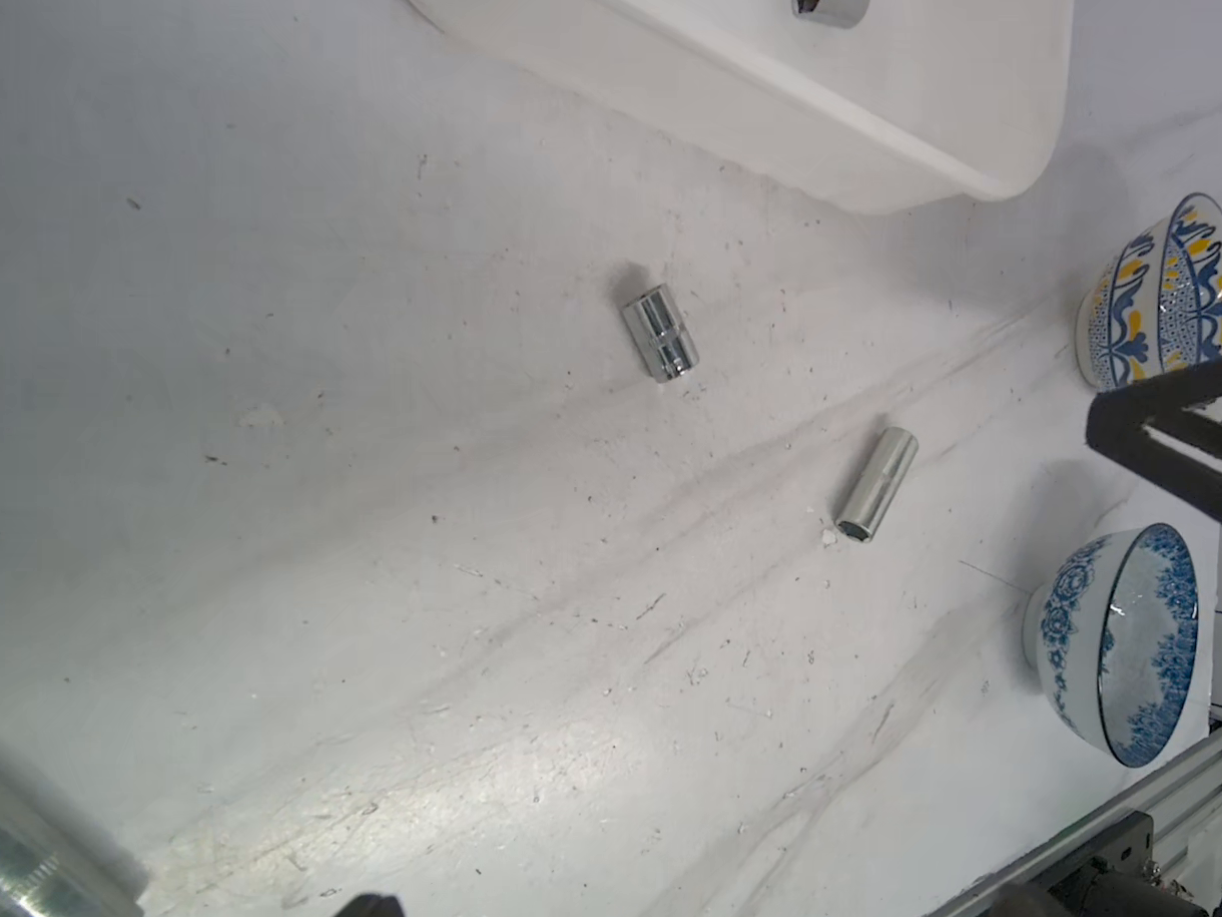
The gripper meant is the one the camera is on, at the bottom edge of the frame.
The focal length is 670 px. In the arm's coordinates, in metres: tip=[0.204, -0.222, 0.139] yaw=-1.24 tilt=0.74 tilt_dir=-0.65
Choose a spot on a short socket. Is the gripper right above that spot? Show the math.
Short socket: at (660, 335)
Going straight down, the gripper lands at: (407, 689)
Error right in the image ≈ 0.084 m
Error up in the image ≈ 0.100 m
Image right, in the arm's axes = (cos(yaw), sin(yaw)) = (cos(-1.24), sin(-1.24)) = (0.325, -0.946)
Image up, in the arm's axes = (-sin(yaw), cos(yaw)) = (0.946, 0.325)
Move = error right · image right + error up · image up = 0.084 · (0.325, -0.946) + 0.100 · (0.946, 0.325) = (0.122, -0.047) m
Goal = tip + move = (0.204, -0.222) + (0.122, -0.047) = (0.326, -0.269) m
Length of the move = √(0.122² + (-0.047)²) = 0.131 m
Lined up (within 0.02 m)? 0.131 ≥ 0.02, so no
